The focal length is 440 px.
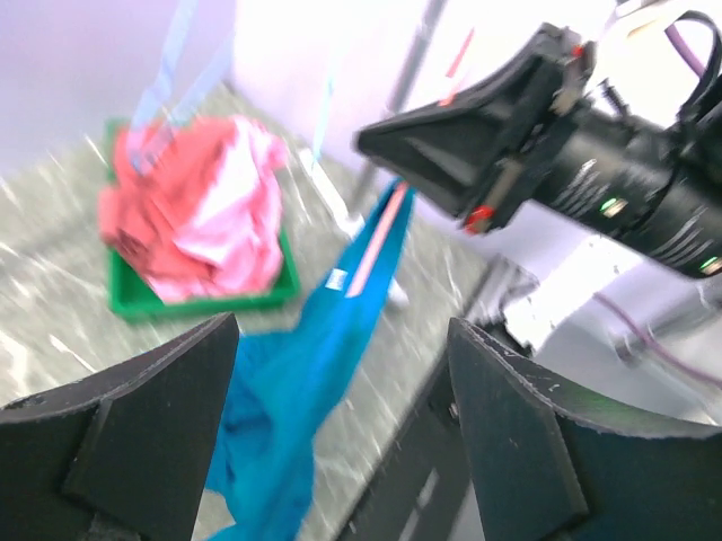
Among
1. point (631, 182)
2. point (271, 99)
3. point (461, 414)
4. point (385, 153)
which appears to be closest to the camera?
point (461, 414)

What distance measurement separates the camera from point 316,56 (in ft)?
2.796

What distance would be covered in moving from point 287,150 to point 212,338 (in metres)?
0.841

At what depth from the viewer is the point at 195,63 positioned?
0.878 meters

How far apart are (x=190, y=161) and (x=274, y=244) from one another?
6.79 inches

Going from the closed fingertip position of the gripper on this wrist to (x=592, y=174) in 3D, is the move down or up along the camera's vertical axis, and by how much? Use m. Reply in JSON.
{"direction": "up", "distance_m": 0.066}

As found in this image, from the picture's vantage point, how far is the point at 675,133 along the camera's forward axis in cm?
21.7

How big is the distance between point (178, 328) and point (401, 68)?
572mm

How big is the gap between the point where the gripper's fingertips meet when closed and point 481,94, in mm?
146

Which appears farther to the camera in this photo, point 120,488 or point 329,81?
point 329,81

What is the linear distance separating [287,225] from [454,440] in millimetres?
446

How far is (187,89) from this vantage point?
0.901 m

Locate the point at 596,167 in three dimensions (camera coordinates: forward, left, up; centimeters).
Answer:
(21.3, -11.5, 5.2)

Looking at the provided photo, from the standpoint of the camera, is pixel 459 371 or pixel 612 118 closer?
pixel 459 371

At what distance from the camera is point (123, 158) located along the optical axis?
65.2 cm

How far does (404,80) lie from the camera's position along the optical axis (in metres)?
0.577

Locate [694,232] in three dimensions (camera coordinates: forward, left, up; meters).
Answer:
(0.215, -0.165, 0.020)

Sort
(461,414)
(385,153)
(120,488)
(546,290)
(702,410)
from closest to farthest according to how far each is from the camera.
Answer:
(120,488)
(461,414)
(385,153)
(546,290)
(702,410)

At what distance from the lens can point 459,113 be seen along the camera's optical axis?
0.231m

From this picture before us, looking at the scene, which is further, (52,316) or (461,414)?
(52,316)

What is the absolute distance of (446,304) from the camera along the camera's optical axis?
0.790 meters

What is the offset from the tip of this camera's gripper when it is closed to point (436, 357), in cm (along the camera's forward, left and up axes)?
(56.7, -13.0, -11.9)

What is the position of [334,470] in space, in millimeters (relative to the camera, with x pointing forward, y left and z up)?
(565, 32, -253)

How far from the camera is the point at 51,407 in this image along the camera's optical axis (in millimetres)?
71

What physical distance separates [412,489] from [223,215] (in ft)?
1.499

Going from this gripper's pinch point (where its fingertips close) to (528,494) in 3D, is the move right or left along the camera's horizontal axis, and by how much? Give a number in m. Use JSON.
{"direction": "right", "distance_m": 0.036}

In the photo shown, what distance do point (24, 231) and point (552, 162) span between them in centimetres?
71.1
